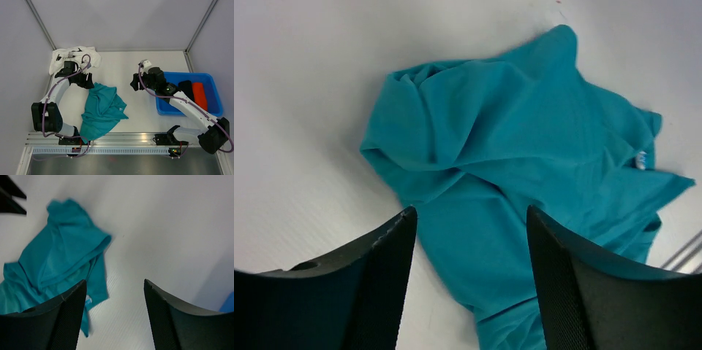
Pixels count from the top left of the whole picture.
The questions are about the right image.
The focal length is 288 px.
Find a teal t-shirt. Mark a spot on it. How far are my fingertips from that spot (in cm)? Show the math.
Where the fingertips would meet: pixel (468, 212), depth ≈ 14.9 cm
Teal t-shirt: pixel (527, 146), depth ≈ 24.5 cm
Ahead = object depth − fingertip depth = 24.5 − 14.9 = 9.6 cm
Right of the fingertips ≈ 4.8 cm
Down from the fingertips ≈ -4.4 cm
Straight-line distance = √(ahead² + right² + down²) = √(9.6² + 4.8² + (-4.4)²) = 11.6 cm
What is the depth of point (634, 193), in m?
0.330
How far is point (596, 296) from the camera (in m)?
0.064
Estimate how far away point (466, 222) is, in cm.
27.6
